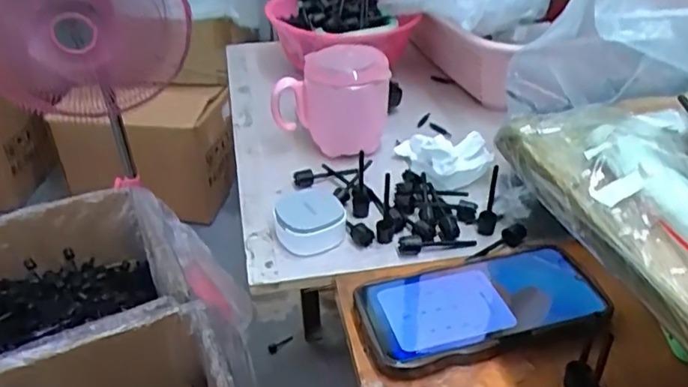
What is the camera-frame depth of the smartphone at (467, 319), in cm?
41.8
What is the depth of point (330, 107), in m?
0.542
